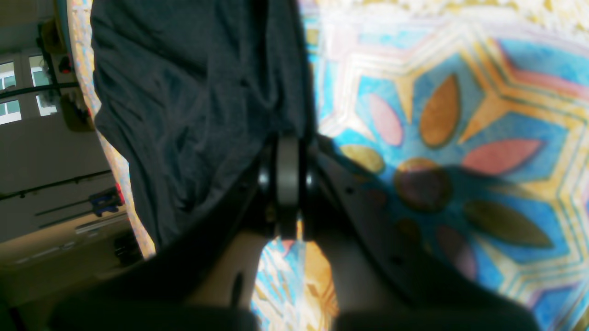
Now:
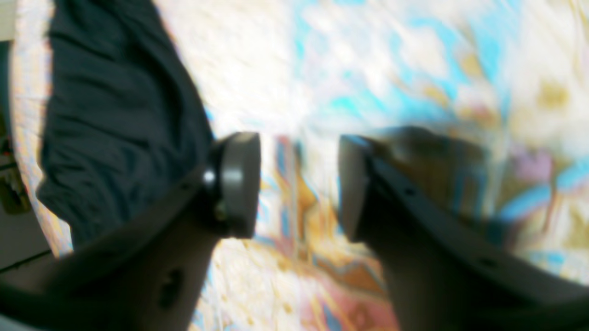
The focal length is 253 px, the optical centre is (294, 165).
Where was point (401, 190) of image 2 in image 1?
on the gripper
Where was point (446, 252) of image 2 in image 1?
on the gripper
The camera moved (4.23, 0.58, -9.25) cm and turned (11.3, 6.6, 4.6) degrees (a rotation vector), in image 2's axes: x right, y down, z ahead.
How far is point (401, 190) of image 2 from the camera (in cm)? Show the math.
Same point in image 1: it moves with the camera, so can't triangulate
Depth by eye ≈ 7.5 cm
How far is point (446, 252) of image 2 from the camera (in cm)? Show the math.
Same point in image 1: it moves with the camera, so can't triangulate
Depth by eye ≈ 5.5 cm
